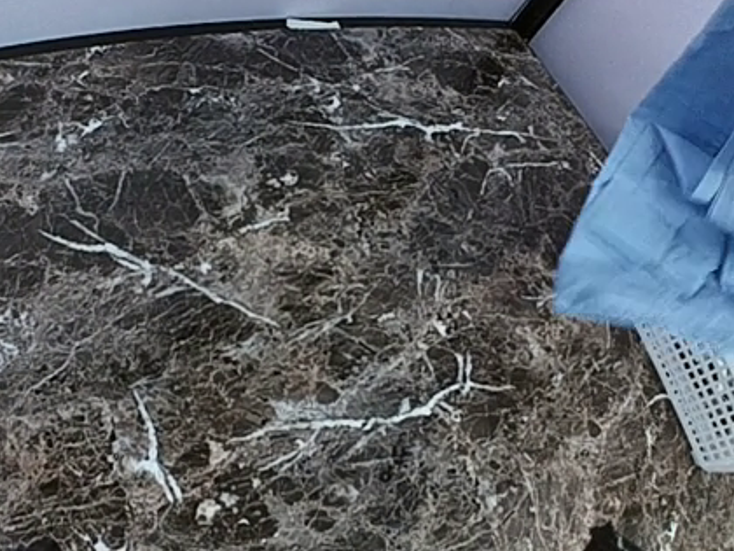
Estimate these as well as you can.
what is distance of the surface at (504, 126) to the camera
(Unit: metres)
0.629 m or so.
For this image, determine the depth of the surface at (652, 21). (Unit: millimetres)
The camera is 682 mm from the surface at (652, 21).
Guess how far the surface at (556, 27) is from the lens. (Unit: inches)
The depth is 31.4 in.
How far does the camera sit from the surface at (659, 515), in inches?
Approximately 18.6 in.
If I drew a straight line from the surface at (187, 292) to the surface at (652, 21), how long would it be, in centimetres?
Best guess: 67.4 cm.
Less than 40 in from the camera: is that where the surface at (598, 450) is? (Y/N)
Y
